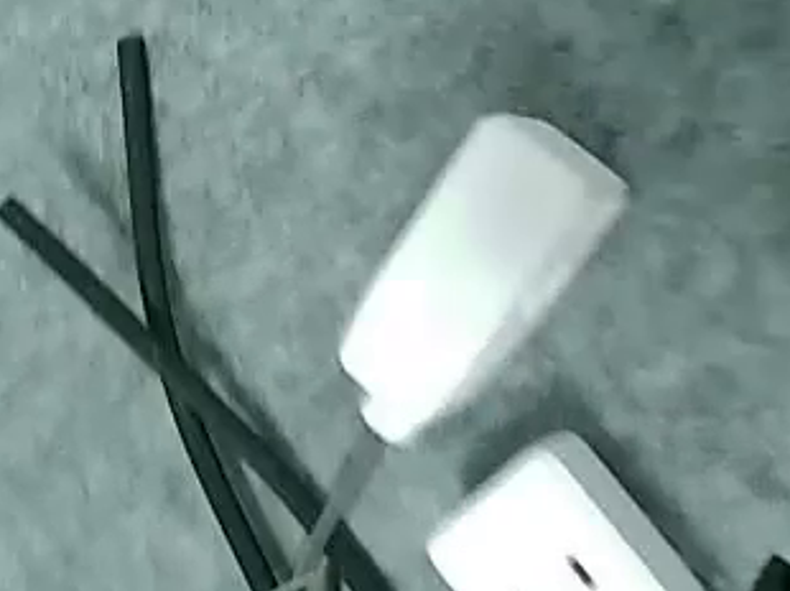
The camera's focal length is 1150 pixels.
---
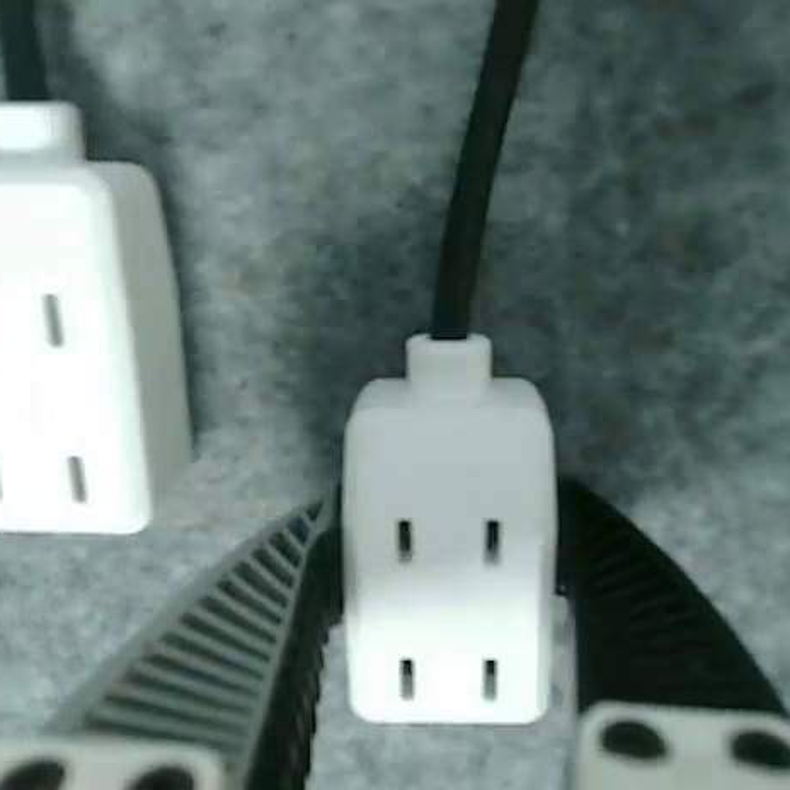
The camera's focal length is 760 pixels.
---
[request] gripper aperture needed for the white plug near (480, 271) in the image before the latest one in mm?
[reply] Somewhere near 29mm.
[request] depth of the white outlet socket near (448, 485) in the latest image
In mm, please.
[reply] Looks like 102mm.
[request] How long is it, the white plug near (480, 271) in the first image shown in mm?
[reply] Approximately 63mm.
